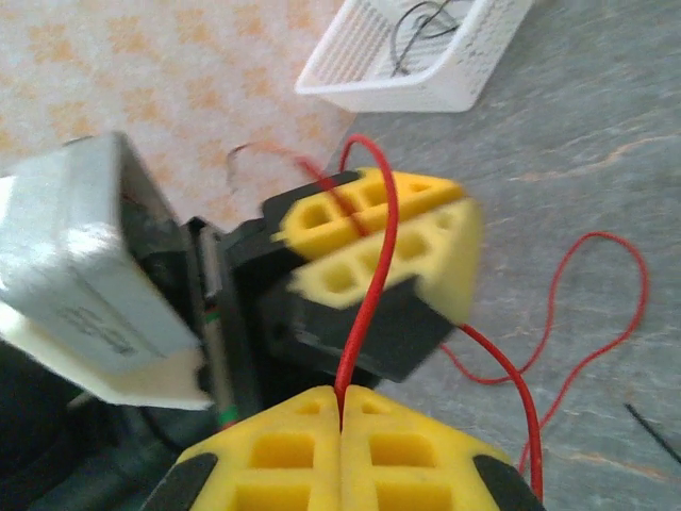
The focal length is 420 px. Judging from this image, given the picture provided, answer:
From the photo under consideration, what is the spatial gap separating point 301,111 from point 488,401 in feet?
1.947

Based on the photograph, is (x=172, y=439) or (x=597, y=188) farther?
(x=597, y=188)

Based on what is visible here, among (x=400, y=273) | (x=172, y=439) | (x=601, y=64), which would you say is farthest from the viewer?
(x=601, y=64)

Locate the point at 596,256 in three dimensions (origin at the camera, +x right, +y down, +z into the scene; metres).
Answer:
(0.210, 0.003, 0.344)

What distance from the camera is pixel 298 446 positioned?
71 mm

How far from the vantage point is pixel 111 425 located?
0.151 m

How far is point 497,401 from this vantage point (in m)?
0.347

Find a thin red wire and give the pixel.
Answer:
(367, 309)

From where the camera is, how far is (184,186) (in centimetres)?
67.5

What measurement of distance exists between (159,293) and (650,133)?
0.422 m

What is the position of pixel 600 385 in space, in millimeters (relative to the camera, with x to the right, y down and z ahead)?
(187, 98, 302)

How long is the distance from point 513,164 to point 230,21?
49.8 centimetres

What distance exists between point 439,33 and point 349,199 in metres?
0.616

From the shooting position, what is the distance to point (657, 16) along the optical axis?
0.405 m

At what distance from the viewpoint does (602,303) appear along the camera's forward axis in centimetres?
32.4

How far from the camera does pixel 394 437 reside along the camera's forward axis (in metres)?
0.070

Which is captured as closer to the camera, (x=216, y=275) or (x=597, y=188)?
(x=216, y=275)

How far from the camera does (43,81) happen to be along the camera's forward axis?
0.542 metres
